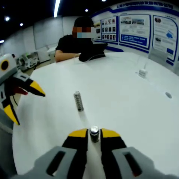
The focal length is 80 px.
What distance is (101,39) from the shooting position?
3101mm

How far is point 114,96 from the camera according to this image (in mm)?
234

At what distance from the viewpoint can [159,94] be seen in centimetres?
21.7

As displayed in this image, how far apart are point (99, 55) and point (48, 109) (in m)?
0.547

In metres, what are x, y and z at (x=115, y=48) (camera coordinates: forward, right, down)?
(2.544, 0.961, -1.563)

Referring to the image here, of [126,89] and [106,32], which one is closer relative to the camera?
[126,89]

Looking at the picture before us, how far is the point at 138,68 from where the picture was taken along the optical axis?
1.335 feet

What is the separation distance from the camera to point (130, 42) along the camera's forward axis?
6.118 ft

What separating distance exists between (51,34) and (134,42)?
4.004m

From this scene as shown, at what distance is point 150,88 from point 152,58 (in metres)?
1.672

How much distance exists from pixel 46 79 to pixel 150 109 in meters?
0.457

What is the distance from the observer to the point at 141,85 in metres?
0.268

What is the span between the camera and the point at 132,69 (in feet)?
1.296

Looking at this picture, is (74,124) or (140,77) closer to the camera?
(74,124)

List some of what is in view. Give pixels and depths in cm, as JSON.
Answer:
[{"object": "pin", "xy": [94, 131], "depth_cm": 10.0}]

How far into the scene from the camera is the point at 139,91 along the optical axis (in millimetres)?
243

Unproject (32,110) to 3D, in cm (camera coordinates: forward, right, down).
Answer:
(20.2, -19.1, 6.8)

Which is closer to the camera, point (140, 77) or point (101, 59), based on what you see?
point (140, 77)
